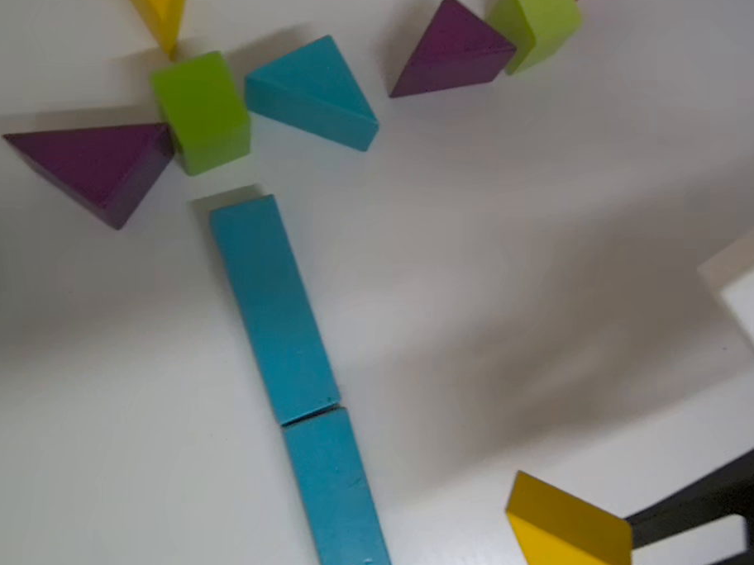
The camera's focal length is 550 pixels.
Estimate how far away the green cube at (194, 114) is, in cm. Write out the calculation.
Actual size: about 3.1 cm
Edge pixels: (168, 125), (241, 96)
Size in pixels = sqrt((241 - 168)^2 + (125 - 96)^2) = 79 px
Depth = focal length * actual size / size in pixels = 550 * 3.1 / 79 = 21.6 cm
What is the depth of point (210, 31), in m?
0.25
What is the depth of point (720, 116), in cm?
32.6
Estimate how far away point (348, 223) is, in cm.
26.3
